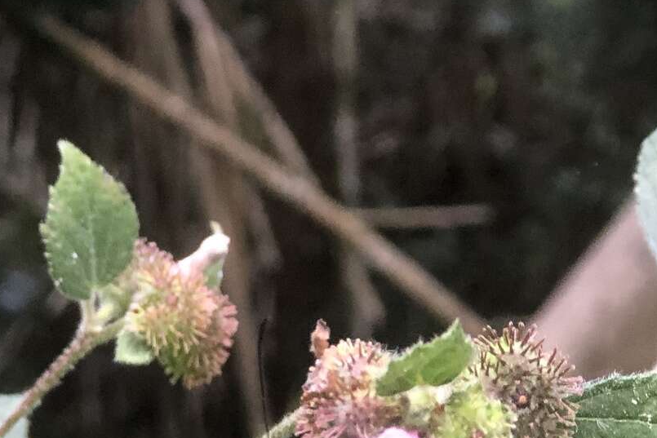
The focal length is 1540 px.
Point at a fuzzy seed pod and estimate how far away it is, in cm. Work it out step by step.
Position in the image: (179, 316)
Edges: (140, 241), (210, 380)
Size in the image = √((210 - 140)² + (380 - 241)²) = 156 px
True size ≈ 1.3 cm
Depth = focal length · true size / size in the image = 1540 · 1.3 / 156 = 12.8 cm
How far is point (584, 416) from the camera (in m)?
0.121
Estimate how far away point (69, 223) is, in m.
0.132
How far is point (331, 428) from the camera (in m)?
0.118
